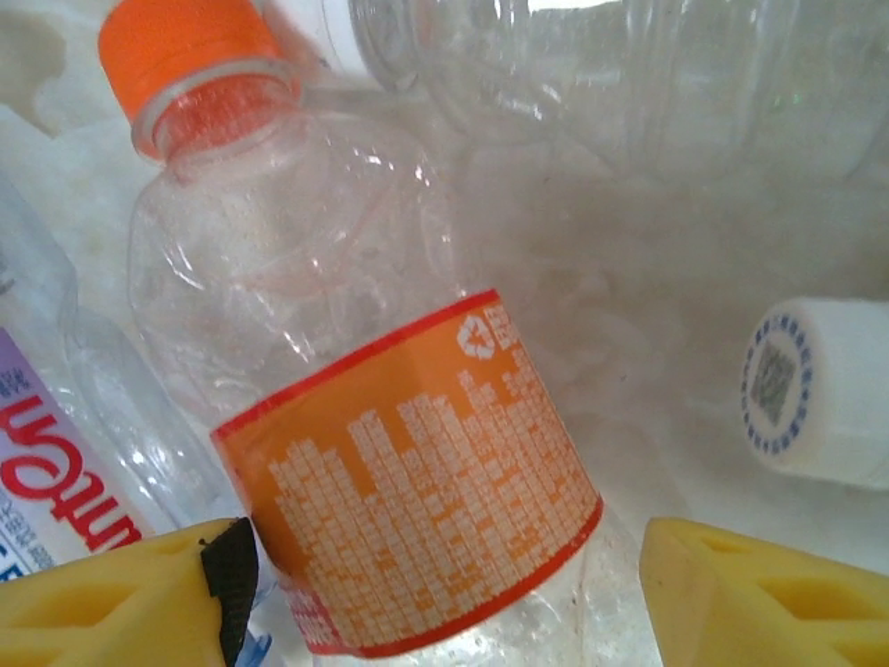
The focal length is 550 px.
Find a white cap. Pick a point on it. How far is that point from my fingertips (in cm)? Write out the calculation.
Where the fingertips would meet: pixel (448, 545), depth: about 9.3 cm
White cap: pixel (816, 364), depth: about 8.2 cm
Forward = object depth - fingertip depth = 8.2 - 9.3 = -1.1 cm
Right of the fingertips: about 5.6 cm
Down from the fingertips: about -3.1 cm
Total distance = sqrt(forward^2 + right^2 + down^2) = sqrt((-1.1)^2 + 5.6^2 + (-3.1)^2) = 6.5 cm
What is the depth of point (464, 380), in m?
0.074
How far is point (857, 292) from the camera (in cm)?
11.9
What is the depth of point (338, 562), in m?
0.077
